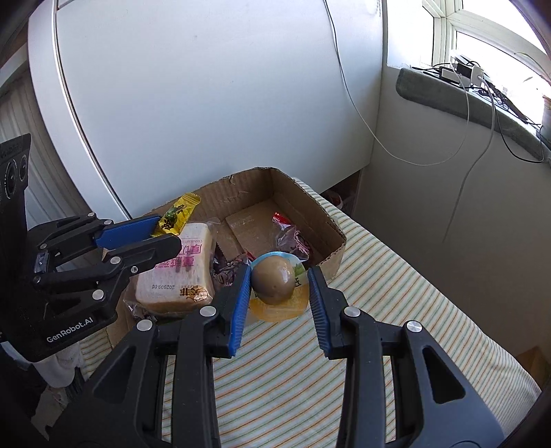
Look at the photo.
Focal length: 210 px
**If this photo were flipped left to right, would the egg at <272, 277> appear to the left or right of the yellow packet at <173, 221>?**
left

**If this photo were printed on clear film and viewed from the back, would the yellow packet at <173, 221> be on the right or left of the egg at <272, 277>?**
right

